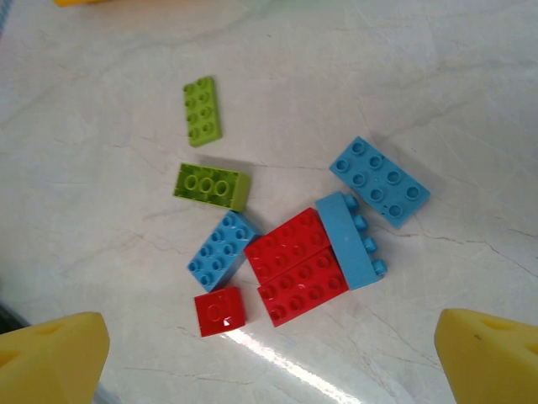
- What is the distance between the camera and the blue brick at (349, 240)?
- 215 mm
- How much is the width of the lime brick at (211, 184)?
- 30 mm
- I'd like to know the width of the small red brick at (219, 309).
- 37 mm
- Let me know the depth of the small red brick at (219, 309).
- 257 mm
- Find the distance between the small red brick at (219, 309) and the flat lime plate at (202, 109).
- 178 mm
